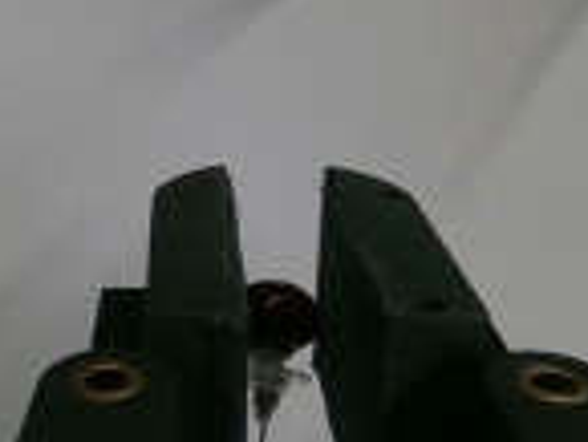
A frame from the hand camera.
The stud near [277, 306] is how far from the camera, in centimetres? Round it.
10

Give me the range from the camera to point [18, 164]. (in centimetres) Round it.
19

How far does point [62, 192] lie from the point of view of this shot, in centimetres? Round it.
19

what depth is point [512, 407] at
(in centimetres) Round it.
7

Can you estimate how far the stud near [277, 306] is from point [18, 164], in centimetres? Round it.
10

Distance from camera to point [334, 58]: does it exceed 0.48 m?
no

